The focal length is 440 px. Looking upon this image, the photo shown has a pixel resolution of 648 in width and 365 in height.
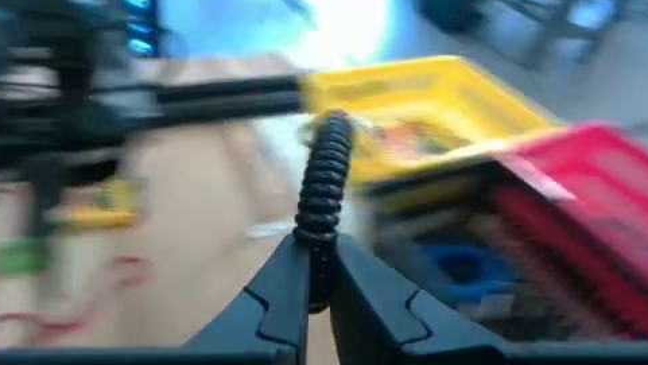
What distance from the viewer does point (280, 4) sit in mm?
3232

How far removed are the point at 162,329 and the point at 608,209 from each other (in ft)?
1.155

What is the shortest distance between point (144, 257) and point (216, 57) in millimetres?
404

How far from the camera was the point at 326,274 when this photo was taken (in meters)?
0.098

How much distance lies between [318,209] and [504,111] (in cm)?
29.0

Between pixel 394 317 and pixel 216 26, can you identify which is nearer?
pixel 394 317

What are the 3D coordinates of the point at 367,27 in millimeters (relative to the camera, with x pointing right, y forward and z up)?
(297, 3136, 1093)

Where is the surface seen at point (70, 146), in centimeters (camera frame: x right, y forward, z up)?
(-14.2, 23.3, 2.0)

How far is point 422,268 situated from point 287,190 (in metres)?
0.306

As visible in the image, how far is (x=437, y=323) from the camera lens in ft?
0.216

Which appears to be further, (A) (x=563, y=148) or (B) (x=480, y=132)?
(B) (x=480, y=132)

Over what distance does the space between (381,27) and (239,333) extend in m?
3.362

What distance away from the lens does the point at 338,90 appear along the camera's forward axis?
32.5 cm

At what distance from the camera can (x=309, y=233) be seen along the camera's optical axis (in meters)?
0.100

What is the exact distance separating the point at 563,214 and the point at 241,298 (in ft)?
0.774

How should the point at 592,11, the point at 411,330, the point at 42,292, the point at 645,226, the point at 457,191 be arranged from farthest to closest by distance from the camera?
the point at 592,11
the point at 42,292
the point at 645,226
the point at 457,191
the point at 411,330

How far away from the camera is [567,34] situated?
3.042 metres

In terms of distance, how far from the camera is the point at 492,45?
10.541 feet

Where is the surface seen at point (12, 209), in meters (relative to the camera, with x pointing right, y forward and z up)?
(-0.306, 0.402, -0.027)

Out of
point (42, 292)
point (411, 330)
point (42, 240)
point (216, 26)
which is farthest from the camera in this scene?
point (216, 26)

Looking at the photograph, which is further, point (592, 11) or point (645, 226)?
point (592, 11)

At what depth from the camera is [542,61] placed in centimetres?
308.6

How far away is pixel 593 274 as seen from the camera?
0.248 metres
